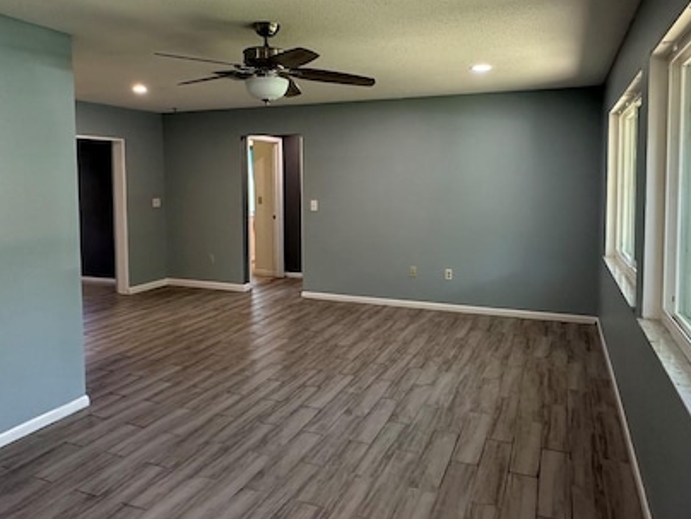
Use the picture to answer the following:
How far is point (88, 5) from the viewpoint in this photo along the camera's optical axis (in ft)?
8.53

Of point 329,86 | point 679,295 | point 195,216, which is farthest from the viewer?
point 195,216

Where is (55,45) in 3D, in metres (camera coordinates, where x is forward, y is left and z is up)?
(3.09, 1.75, 1.30)

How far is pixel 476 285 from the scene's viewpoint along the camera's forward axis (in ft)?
18.4

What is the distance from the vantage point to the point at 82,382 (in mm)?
3515

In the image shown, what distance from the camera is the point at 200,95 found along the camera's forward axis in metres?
5.39

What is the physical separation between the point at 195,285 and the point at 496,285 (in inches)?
157

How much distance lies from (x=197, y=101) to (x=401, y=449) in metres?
4.60

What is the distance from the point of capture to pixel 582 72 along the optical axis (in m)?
4.18

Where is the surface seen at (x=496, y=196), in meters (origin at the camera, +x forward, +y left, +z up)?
(5.39, -1.61, 0.69)

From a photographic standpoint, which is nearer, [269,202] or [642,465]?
[642,465]

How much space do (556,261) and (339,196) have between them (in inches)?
99.3

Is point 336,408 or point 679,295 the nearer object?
point 679,295

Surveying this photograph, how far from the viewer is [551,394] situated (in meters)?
3.56

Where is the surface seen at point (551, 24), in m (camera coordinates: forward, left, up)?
(2.84, -1.20, 1.36)

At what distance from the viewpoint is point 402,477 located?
265cm

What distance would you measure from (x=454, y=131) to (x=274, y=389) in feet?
10.9

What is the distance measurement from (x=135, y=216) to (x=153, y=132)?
1.15 metres

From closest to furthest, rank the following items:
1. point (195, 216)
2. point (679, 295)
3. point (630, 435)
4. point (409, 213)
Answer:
point (679, 295)
point (630, 435)
point (409, 213)
point (195, 216)

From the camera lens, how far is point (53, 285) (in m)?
3.27

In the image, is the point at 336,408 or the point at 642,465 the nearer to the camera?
the point at 642,465

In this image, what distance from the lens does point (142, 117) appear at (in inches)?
265

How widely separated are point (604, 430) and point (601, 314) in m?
1.88
